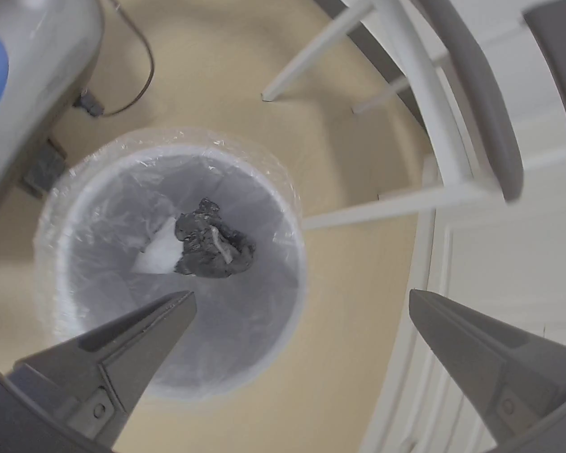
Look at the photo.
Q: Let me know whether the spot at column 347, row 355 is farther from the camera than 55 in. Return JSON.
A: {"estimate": false}
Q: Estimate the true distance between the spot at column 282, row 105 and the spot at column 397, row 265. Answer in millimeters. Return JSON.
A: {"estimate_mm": 645}
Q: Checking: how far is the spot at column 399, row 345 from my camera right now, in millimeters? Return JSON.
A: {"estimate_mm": 682}
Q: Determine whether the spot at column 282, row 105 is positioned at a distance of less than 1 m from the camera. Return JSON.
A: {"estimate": true}
